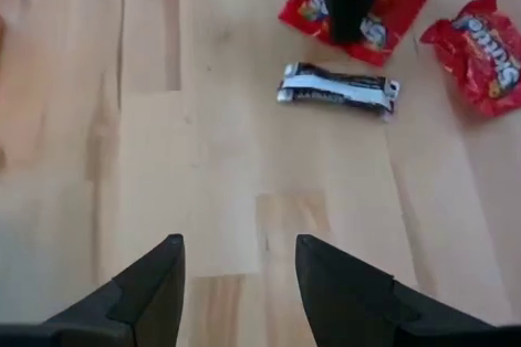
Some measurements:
[request] Give the two-axis move, ignoring depth, that centers the gripper on the candy at column 507, row 80.
[reply] 177 mm to the right, 42 mm up
[request] Give the two-axis move, ignoring depth, that centers the gripper on the chocolate bar at column 368, row 93.
[reply] 91 mm to the right, 34 mm up
[request] Along the gripper's pointing direction, how far is the fingertip plane from the chocolate bar at column 368, row 93?
[reply] 137 mm
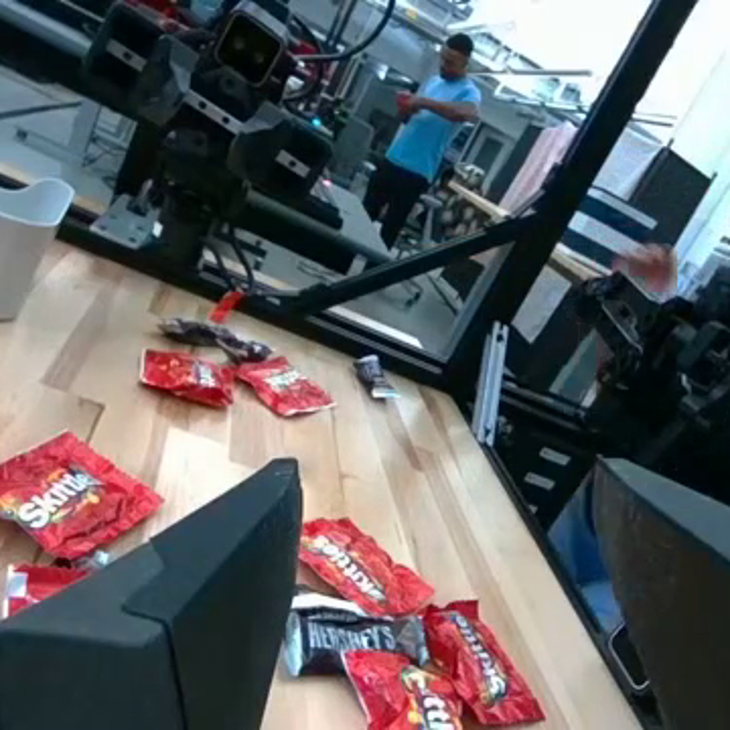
[request] Give the two-axis move, ignoring depth, that centers the gripper on the red pack at column 57, row 489.
[reply] 178 mm to the left, 112 mm down
[request] Give the two-axis move, ignoring depth, that centers the gripper on the red wrapper at column 406, row 696.
[reply] 3 mm to the left, 196 mm down
[request] Along the gripper's pointing direction, how far is the fingertip plane from the red pack at column 57, row 489?
[reply] 190 mm
